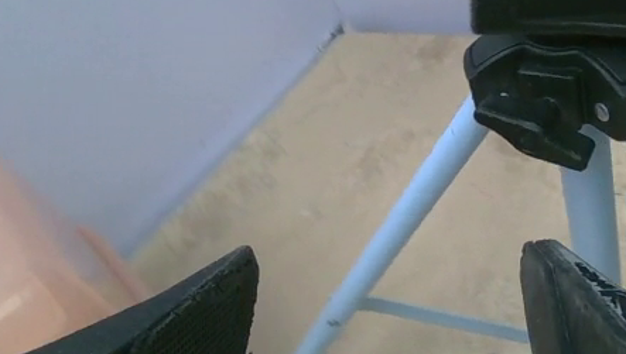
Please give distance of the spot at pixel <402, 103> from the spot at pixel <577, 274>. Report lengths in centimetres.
Straight line: 51.8 cm.

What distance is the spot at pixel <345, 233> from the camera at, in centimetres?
Estimated at 51.1 cm.

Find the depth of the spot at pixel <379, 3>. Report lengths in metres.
That's 0.757 m.

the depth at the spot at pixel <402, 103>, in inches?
The depth is 24.2 in.

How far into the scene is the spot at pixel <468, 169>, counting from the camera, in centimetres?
I'd estimate 50.8 cm.

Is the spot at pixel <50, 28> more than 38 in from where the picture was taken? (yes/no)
no

